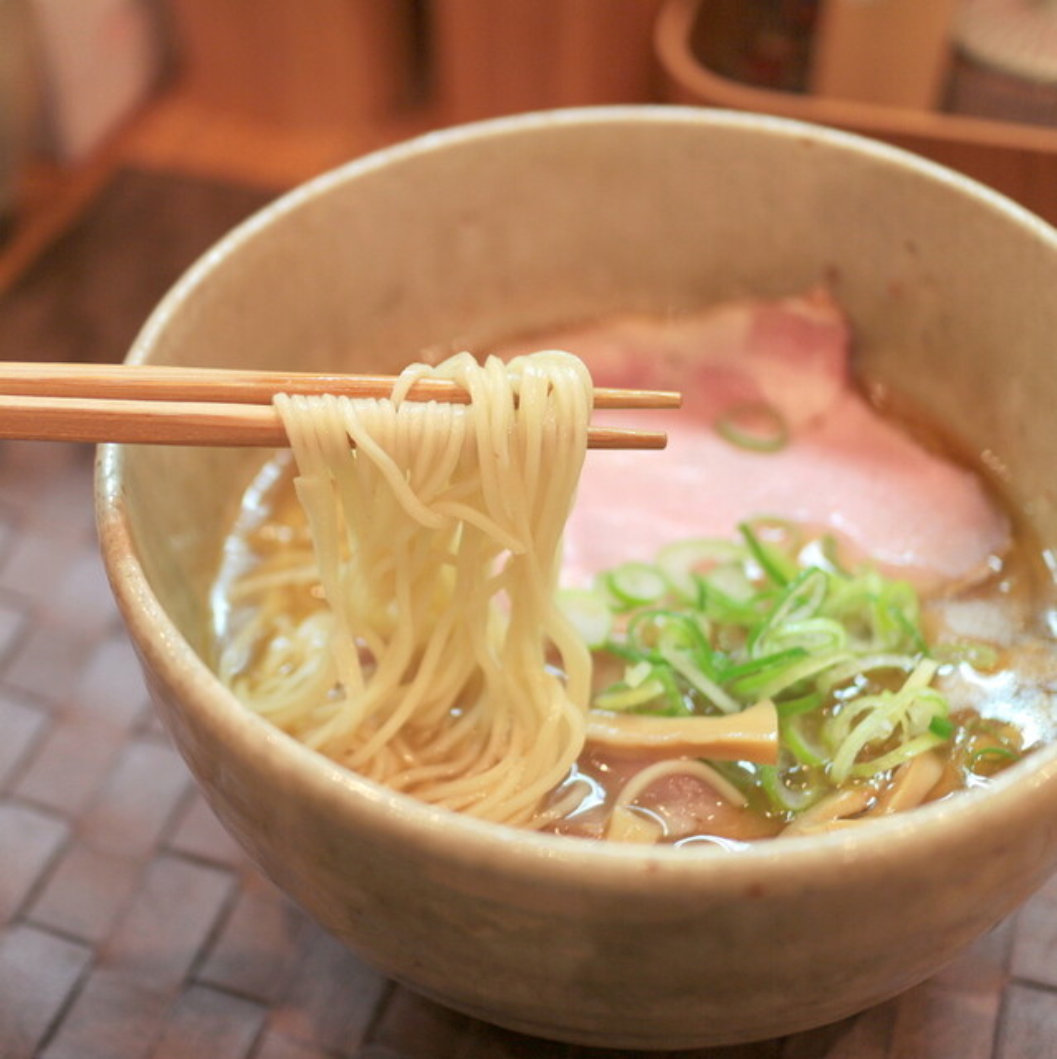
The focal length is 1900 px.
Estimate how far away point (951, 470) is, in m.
0.33
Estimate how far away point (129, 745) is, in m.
0.32
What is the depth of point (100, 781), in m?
0.31
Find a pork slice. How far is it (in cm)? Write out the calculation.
Pixel: (784, 482)
Endpoints: (533, 340), (1006, 522)
Size in the image = sqrt((1006 - 533)^2 + (522 - 340)^2) = 507 px
True size ≈ 8.8 cm
Distance = focal length * true size / size in the image = 1900 * 8.8 / 507 = 33.0 cm
